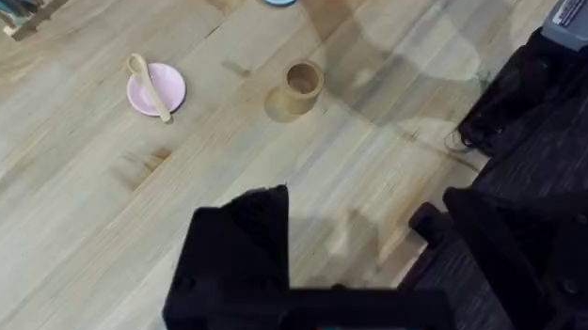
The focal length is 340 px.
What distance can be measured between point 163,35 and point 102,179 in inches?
9.01

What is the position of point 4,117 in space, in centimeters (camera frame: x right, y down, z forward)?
(-39.2, -6.5, 45.8)

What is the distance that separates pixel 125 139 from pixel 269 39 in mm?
259

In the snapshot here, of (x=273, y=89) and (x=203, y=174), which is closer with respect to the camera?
(x=203, y=174)

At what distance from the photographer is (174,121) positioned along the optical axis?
48.6 centimetres

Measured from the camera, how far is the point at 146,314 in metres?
0.427

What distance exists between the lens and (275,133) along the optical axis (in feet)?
1.642

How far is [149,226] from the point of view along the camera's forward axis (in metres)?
0.451

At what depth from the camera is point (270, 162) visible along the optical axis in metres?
0.490

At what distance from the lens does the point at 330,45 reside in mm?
542

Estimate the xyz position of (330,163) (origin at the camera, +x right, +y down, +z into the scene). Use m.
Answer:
(0.054, -0.003, 0.501)

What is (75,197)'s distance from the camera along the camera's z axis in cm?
44.7

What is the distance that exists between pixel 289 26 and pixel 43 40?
0.358 meters

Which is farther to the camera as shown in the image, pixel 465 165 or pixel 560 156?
pixel 560 156

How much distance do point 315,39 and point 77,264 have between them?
46.2cm

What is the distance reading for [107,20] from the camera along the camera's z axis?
0.506 m

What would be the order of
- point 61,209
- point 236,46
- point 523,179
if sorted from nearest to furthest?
1. point 61,209
2. point 236,46
3. point 523,179

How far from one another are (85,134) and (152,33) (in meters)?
0.178

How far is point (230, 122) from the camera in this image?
0.495 meters

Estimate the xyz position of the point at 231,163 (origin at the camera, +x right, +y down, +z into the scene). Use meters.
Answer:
(-0.088, -0.003, 0.483)

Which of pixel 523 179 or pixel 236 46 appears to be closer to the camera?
pixel 236 46

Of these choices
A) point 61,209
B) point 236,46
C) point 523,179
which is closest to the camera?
point 61,209

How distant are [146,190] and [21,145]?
176 millimetres
